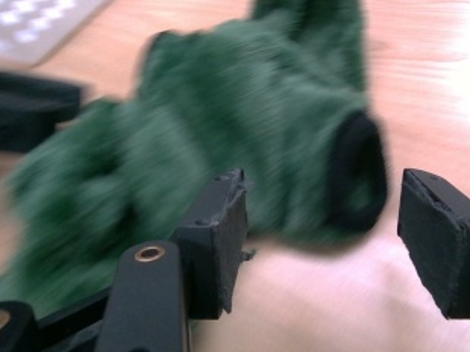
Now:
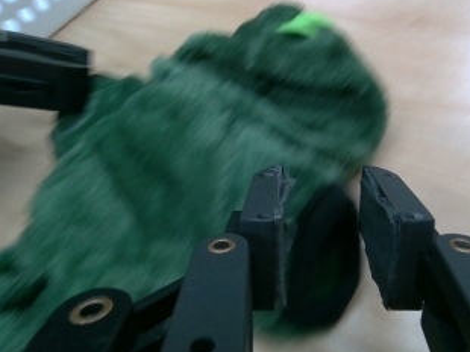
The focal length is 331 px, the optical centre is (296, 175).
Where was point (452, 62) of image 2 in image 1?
[446, 21]
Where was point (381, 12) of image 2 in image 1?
out of view
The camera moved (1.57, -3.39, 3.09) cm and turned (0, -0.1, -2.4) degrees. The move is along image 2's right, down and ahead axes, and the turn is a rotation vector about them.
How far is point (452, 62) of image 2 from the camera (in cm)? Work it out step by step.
Same point in image 1: (446, 21)
Lens distortion: small
Without the rotation = (446, 21) rotated by (0, 0.1, 2.4) degrees = (453, 27)
Disparity in y = 27 − 62 = -35 px
Pixels from centre = 27 − 175 = -148 px
Depth = (focal length × move down − pixels from centre × move ahead) ÷ disparity = (331 × (-3.39) − (-148) × 3.09) ÷ (-35) = (-1122.09 − (-457.32)) ÷ (-35) = -664.77 ÷ (-35) = 19.0 cm
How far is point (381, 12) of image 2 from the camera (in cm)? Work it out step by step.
Same point in image 1: out of view, so can't triangulate
Depth ≈ 21.5 cm
